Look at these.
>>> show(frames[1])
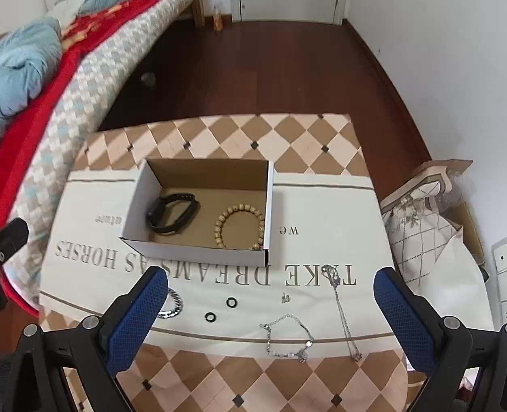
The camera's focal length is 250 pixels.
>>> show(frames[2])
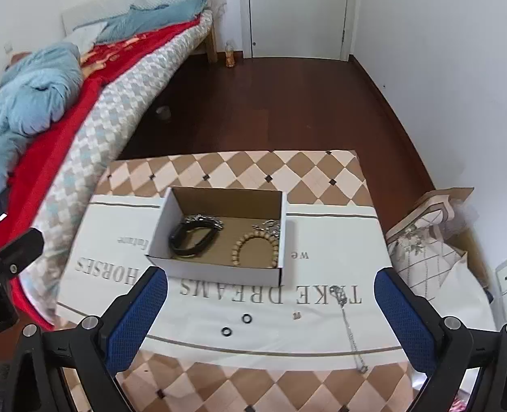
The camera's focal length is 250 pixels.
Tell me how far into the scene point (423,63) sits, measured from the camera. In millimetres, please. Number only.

825

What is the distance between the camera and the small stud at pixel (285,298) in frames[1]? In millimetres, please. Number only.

300

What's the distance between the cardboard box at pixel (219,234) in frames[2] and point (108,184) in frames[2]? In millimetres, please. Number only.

297

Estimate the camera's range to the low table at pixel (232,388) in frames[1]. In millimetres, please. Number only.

247

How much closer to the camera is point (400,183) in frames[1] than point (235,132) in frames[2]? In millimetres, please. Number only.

380

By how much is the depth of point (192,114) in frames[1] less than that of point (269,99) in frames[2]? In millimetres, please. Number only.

354

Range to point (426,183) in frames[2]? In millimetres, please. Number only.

940

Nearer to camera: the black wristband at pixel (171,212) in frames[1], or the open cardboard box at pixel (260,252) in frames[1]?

open cardboard box

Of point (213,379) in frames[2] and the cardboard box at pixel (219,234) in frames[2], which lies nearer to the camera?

point (213,379) in frames[2]

